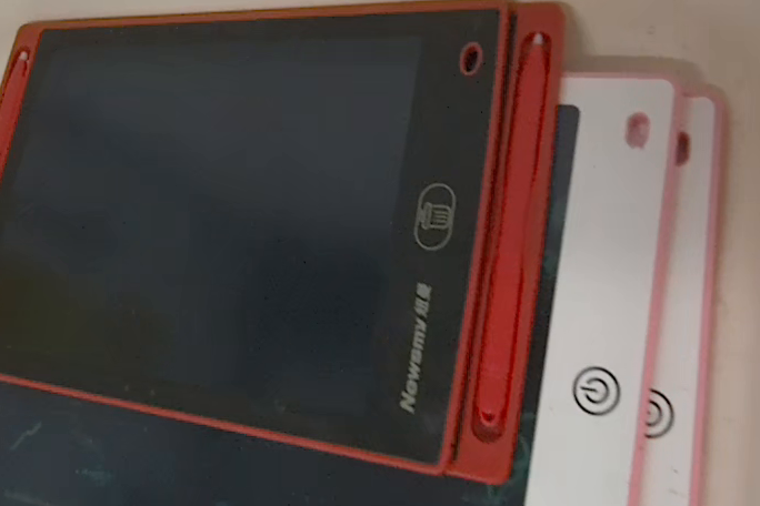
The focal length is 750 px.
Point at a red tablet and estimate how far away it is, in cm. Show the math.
Position in the image: (251, 226)
Edges: (216, 426), (284, 12)
Span in the image = sqrt((284 - 216)**2 + (426 - 12)**2) = 420 px
Actual span ~ 14.5 cm
Distance from the camera = focal length * actual span / span in the image = 750 * 14.5 / 420 = 25.9 cm
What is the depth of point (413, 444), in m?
0.220
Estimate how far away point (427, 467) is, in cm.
21.6
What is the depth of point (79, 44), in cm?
32.4
